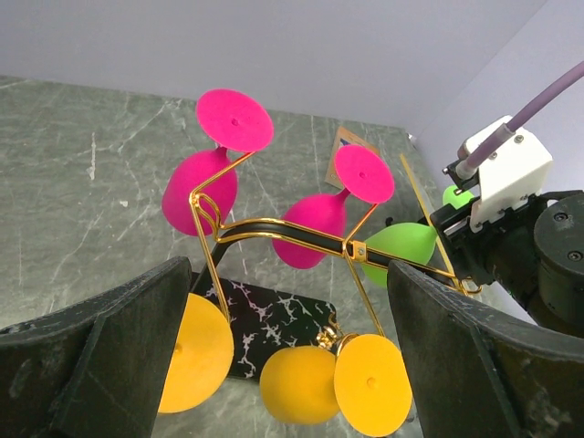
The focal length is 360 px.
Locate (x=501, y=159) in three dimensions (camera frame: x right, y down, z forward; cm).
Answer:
(14.8, -4.4, 24.9)

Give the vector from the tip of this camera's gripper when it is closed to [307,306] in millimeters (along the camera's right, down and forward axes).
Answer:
(27, 122, 444)

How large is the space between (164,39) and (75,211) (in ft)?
1.13

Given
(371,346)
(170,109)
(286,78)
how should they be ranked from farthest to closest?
(286,78), (170,109), (371,346)

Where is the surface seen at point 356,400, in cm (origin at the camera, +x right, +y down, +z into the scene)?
(5.0, 13.7, 27.3)

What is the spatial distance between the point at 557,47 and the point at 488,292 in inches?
21.76

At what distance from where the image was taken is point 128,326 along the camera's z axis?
0.308 ft

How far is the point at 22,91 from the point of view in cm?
61.2

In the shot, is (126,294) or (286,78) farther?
(286,78)

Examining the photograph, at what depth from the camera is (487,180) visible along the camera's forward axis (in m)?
0.25

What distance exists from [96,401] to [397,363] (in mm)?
269

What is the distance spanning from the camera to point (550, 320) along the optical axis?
9.51 inches

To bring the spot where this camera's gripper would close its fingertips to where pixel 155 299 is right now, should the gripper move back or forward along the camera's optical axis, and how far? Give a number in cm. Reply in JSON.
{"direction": "back", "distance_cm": 3.7}

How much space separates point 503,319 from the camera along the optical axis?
8.8cm

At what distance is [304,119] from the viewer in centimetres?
89.1

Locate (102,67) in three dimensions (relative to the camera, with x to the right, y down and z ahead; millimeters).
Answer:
(-349, -286, 655)

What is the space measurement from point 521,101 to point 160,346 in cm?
96.1

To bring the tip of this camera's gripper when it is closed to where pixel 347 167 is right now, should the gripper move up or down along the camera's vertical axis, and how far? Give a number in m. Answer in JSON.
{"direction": "up", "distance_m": 0.076}

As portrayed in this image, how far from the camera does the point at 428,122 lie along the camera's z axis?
1.04m

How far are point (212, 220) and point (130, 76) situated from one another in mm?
519

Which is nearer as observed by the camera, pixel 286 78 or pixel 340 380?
pixel 340 380

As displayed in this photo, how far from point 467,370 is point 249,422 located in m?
0.47

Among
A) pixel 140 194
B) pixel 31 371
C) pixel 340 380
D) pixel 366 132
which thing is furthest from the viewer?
pixel 366 132

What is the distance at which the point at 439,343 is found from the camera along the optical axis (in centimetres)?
9.8

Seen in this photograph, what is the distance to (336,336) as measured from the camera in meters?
0.58

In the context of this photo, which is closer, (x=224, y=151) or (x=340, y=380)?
(x=340, y=380)

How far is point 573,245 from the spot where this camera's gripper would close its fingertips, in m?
0.16
